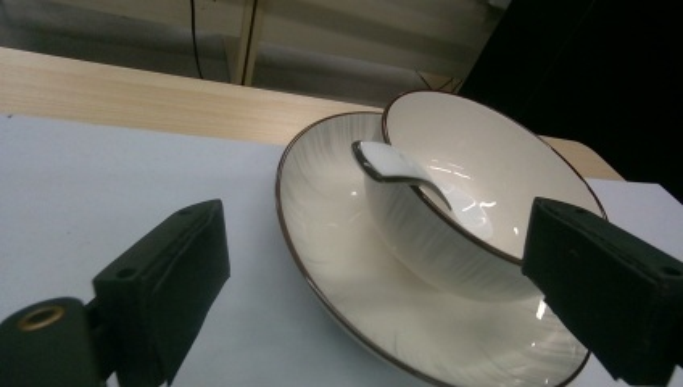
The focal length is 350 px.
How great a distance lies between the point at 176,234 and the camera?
72 millimetres

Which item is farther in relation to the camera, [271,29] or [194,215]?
[271,29]

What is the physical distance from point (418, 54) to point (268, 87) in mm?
689

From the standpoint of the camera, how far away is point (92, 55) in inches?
50.56

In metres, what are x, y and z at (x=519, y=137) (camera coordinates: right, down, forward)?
(0.101, -0.031, 0.195)

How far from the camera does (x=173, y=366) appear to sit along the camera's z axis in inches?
2.52

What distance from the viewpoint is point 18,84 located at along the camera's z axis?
0.731ft

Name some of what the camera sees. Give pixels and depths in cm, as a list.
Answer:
- white spoon (393,168): 10.8 cm
- bowl (484,194): 19.7 cm
- plate (339,266): 17.6 cm

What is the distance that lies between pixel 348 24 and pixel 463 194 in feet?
4.382

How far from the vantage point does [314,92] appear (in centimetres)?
165.7

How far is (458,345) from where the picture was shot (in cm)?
16.7

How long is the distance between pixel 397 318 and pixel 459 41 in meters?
1.684

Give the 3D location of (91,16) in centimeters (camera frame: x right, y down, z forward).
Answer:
(-102.2, -72.0, 141.7)

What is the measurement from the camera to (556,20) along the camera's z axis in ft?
3.580

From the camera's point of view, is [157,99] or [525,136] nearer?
[525,136]

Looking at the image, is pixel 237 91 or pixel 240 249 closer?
pixel 240 249

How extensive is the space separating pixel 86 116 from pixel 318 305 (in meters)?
0.196

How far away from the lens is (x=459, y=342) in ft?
0.550
